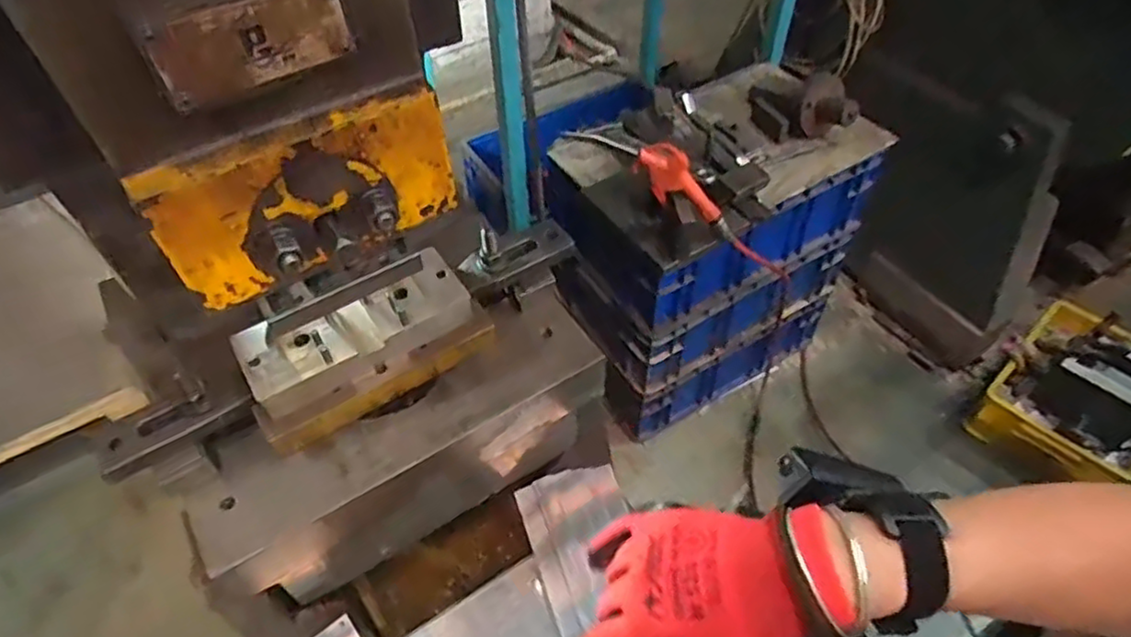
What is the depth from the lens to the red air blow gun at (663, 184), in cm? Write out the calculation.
Edge pixels: (577, 132), (736, 243)
Physical size across the line of sight ≈ 25.2 cm
Size in pixels = sqrt((736 - 577)^2 + (243 - 132)^2) = 194 px
Focal length ≈ 670 px
Distance from the camera = focal length * physical size / size in pixels = 670 * 25.2 / 194 = 87.0 cm
